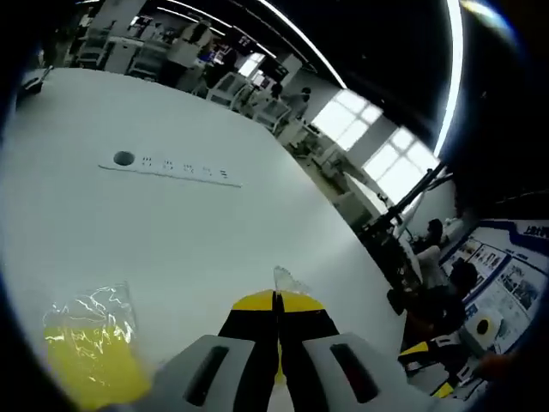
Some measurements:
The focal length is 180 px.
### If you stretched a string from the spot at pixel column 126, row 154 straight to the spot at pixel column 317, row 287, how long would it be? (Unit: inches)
16.9 inches

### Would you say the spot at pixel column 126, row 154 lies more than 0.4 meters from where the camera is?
no

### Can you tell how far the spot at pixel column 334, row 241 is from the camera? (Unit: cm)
49.4 centimeters

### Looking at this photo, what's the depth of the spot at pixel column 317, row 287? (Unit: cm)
31.3 centimeters

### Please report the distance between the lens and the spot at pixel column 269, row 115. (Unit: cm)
272.9 centimeters

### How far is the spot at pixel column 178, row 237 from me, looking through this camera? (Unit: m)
0.213 meters

